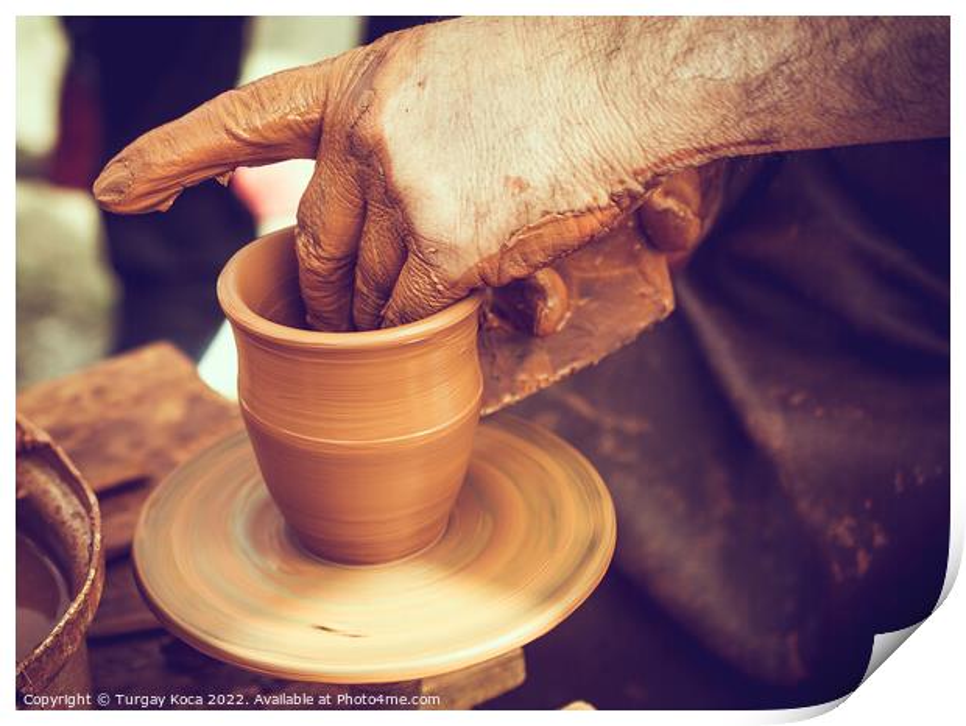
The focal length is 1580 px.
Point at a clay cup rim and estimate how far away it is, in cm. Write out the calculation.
Pixel: (318, 337)
Opposite edges: (218, 287), (461, 321)
Size in pixels = sqrt((461 - 218)**2 + (321 - 287)**2) = 245 px
Real size ~ 8.5 cm
Depth = focal length * real size / size in pixels = 1580 * 8.5 / 245 = 54.8 cm
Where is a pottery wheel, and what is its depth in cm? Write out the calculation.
Pixel: (377, 608)
Opposite edges: (144, 585), (611, 547)
Size in pixels = sqrt((611 - 144)**2 + (585 - 547)**2) = 469 px
Real size ~ 17.5 cm
Depth = focal length * real size / size in pixels = 1580 * 17.5 / 469 = 59.0 cm
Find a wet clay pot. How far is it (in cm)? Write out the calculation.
Pixel: (352, 413)
Opposite edges: (246, 248), (433, 541)
Size in pixels = sqrt((433 - 246)**2 + (541 - 248)**2) = 348 px
Real size ~ 12.4 cm
Depth = focal length * real size / size in pixels = 1580 * 12.4 / 348 = 56.3 cm
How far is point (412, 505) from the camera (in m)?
0.584
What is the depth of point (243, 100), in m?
0.568
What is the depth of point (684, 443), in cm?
72.5
